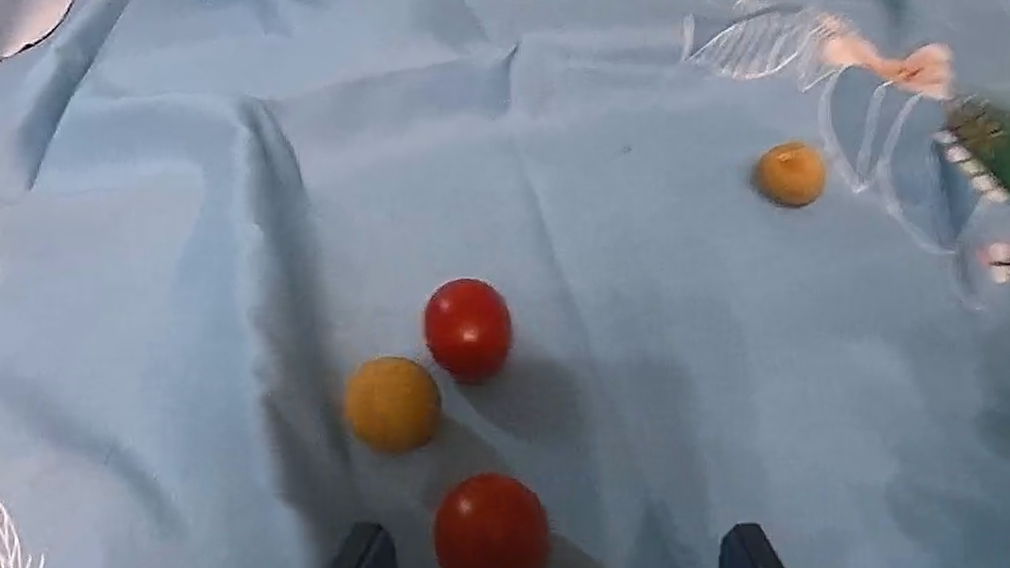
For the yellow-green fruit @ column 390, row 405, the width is 1.0 in.
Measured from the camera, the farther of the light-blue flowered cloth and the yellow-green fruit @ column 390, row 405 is the light-blue flowered cloth.
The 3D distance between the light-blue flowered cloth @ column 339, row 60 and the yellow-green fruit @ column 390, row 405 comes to 6.2 in.
